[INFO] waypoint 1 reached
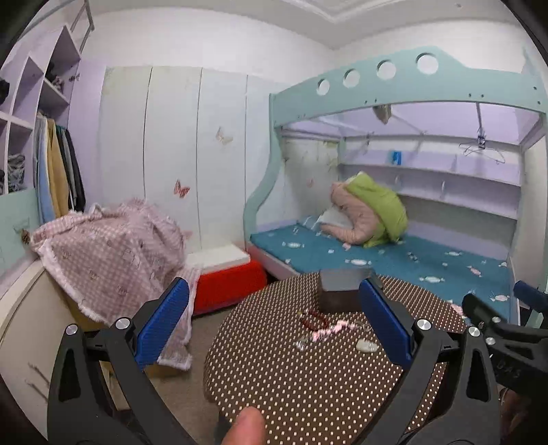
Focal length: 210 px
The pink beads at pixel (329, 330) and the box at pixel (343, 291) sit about 0.3 feet from each other.
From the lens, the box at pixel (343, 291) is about 1.4 feet away.
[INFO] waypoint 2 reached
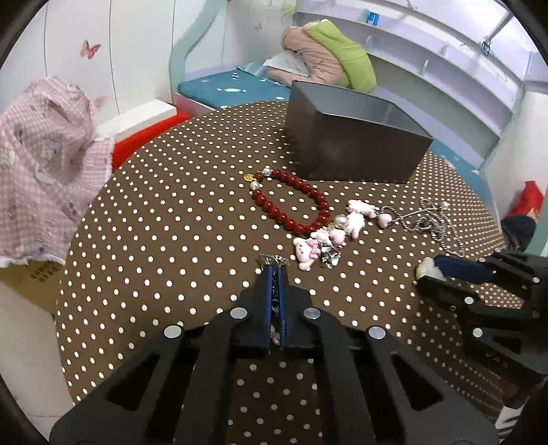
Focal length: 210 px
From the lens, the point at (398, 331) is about 0.4 feet away.
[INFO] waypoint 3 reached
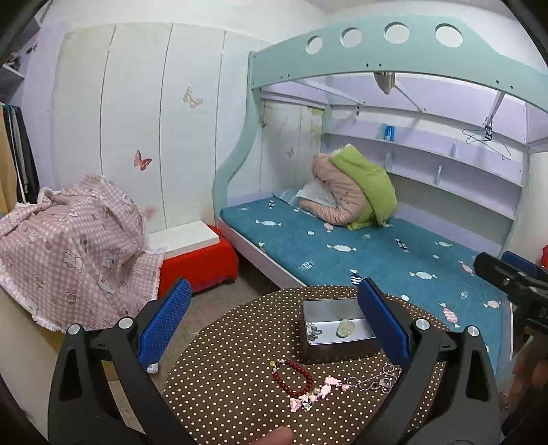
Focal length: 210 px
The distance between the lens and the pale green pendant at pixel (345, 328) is 1.1 feet.
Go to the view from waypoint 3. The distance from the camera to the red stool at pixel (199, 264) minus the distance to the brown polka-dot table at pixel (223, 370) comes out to 3.1 feet.
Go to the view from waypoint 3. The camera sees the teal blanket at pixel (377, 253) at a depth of 3.6 feet.
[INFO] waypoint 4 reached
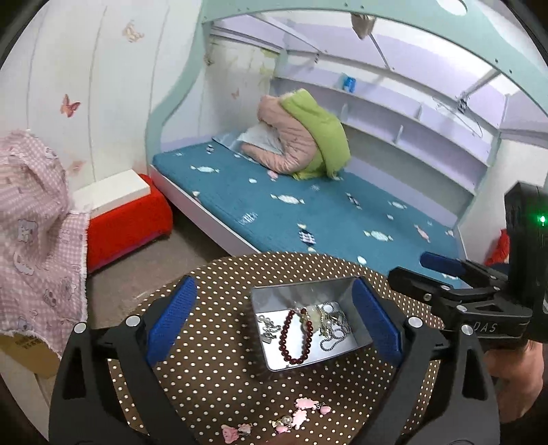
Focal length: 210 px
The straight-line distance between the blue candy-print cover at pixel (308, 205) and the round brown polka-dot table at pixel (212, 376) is 3.1 feet.
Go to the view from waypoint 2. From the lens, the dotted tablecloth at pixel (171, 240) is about 0.4 feet away.
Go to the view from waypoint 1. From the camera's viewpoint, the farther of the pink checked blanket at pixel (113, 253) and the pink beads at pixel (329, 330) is the pink checked blanket.
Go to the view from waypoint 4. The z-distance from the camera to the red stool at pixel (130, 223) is 3.0 feet.
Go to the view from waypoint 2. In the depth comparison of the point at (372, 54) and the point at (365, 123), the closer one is the point at (365, 123).
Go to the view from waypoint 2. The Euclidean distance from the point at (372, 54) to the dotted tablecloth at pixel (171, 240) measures 5.6 feet.
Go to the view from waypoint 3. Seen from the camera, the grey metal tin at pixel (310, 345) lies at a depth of 0.8 feet.
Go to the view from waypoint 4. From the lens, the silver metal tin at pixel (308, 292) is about 0.8 feet away.
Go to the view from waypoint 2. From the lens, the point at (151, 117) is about 2.8 feet away.
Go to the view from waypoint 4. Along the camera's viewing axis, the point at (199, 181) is 3.4 feet out.
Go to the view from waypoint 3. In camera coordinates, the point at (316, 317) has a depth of 1.2 feet.
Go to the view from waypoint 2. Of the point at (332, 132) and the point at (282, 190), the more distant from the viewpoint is the point at (282, 190).
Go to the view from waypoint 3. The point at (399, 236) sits 4.3 feet from the camera.
